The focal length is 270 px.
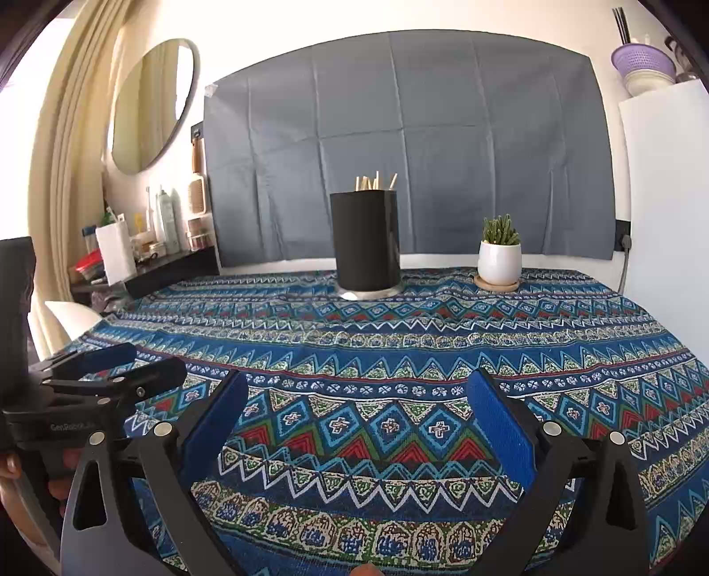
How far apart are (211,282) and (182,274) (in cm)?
13.2

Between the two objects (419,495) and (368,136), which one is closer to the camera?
(419,495)

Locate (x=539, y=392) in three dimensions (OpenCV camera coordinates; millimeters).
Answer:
(153, 80, 177)

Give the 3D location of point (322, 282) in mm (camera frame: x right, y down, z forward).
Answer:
(-58, -25, 518)

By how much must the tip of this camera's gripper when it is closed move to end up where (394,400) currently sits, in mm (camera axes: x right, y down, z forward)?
(30, 45, 70)

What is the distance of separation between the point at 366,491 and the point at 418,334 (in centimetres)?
19.3

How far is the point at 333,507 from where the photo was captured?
0.117m

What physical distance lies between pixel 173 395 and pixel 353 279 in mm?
300

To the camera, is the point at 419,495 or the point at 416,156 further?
the point at 416,156

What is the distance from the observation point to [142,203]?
0.780 meters

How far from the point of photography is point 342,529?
10.2 cm

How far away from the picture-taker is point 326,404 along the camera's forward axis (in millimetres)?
205

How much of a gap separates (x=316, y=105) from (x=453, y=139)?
348 millimetres

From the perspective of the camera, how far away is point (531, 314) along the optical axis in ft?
1.017

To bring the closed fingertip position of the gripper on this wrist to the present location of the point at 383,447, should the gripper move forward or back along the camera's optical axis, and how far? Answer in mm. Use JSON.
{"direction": "forward", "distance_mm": 29}

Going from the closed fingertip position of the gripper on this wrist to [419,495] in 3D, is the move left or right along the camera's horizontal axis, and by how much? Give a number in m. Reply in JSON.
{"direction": "right", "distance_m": 0.036}

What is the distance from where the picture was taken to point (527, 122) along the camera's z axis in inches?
17.99

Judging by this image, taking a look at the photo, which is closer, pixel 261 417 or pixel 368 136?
pixel 261 417

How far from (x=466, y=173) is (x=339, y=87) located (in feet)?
1.243

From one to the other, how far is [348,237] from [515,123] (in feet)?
1.673

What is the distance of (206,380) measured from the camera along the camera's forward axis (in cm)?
23.7

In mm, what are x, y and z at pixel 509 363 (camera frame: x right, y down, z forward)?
(149, 65, 225)

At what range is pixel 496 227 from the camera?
39.1cm

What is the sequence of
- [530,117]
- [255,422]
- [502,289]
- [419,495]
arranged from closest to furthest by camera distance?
[419,495], [255,422], [502,289], [530,117]

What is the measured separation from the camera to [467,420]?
0.552ft

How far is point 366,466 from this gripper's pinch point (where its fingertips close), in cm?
7.0

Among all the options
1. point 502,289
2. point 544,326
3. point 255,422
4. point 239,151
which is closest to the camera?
point 255,422
